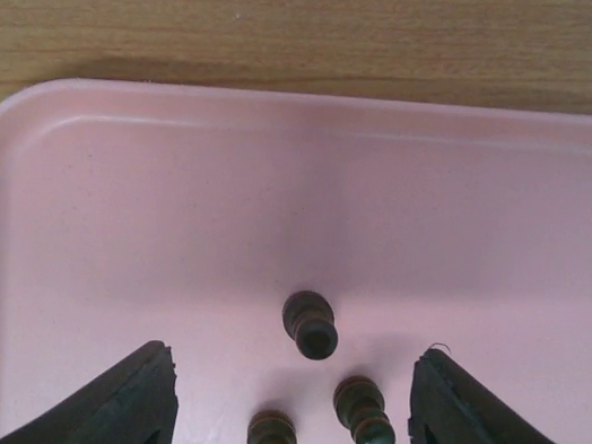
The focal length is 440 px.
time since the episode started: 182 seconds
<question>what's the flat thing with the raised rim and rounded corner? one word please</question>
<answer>tray</answer>
<question>What is the depth value of the surface at (146, 85)?</question>
<answer>about 12.1 cm</answer>
<question>Please report the distance between the lens and the surface at (87, 346).</question>
<answer>about 13.5 cm</answer>
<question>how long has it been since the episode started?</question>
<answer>it's been 182 seconds since the episode started.</answer>
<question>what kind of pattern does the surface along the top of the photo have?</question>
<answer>brown wood grain</answer>
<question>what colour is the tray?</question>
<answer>the tray is pink.</answer>
